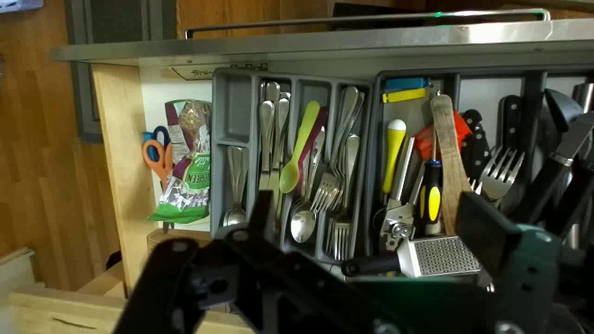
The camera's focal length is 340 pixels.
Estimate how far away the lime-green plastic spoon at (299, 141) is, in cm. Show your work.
True size ≈ 15.8 cm
Edges: (285, 193), (311, 101)
Apparent size = √((311 − 285)² + (193 − 101)²) = 96 px
Distance = focal length × true size / apparent size = 340 × 15.8 / 96 = 56.0 cm
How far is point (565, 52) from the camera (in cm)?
42.5
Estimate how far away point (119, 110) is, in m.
0.58
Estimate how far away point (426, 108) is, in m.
0.51
